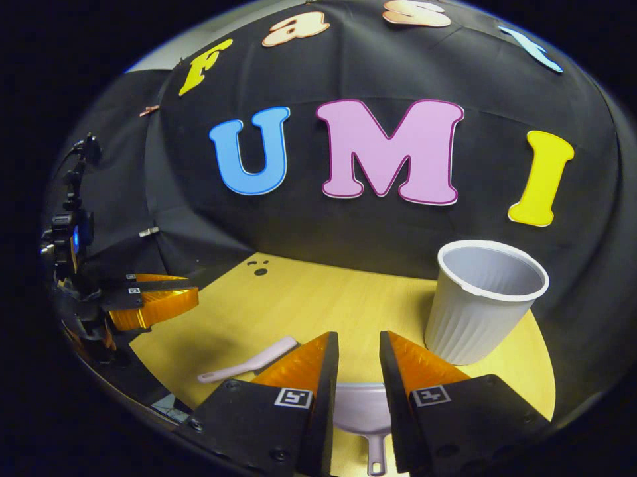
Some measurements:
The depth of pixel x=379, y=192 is 51.6 cm.
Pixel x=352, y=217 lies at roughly 60.4 cm from the camera.
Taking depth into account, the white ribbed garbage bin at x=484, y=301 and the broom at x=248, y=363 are 47.0 cm apart.
